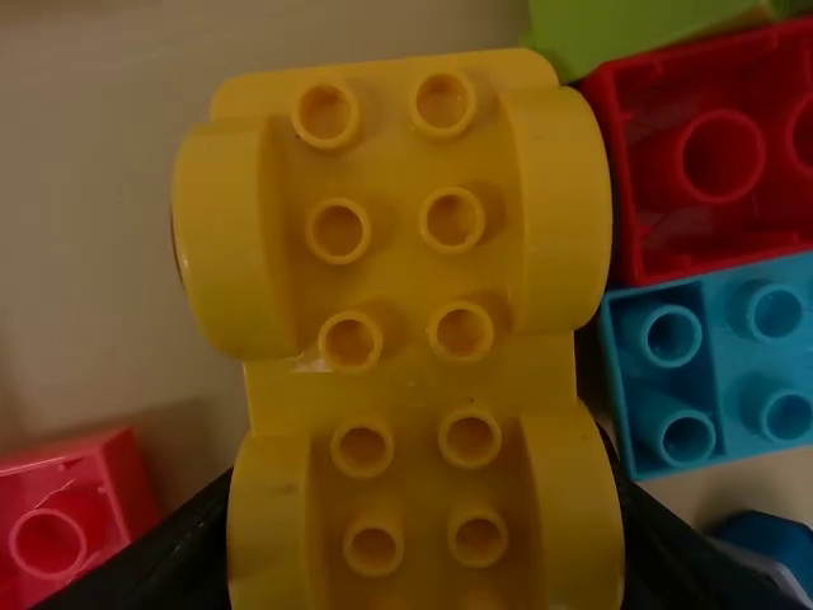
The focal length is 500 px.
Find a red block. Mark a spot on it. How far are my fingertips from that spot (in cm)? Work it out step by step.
Where the fingertips would meet: pixel (419, 489), depth ≈ 9.5 cm
Red block: pixel (706, 121), depth ≈ 7.2 cm
Ahead = object depth − fingertip depth = 7.2 − 9.5 = -2.3 cm
Right of the fingertips ≈ 4.2 cm
Down from the fingertips ≈ -6.2 cm
Straight-line distance = √(ahead² + right² + down²) = √((-2.3)² + 4.2² + (-6.2)²) = 7.8 cm
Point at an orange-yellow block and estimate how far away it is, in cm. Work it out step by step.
Position in the image: (394, 223)
Edge pixels: (214, 342), (573, 329)
Apparent span = √((573 − 214)² + (342 − 329)²) = 359 px
Actual span ≈ 4.8 cm
Distance = focal length × actual span ÷ apparent span = 500 × 4.8 ÷ 359 = 6.7 cm
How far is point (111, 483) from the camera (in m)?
0.083
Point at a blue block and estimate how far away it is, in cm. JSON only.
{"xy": [709, 352], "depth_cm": 8.2}
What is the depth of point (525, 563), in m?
0.073
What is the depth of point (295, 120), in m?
0.064
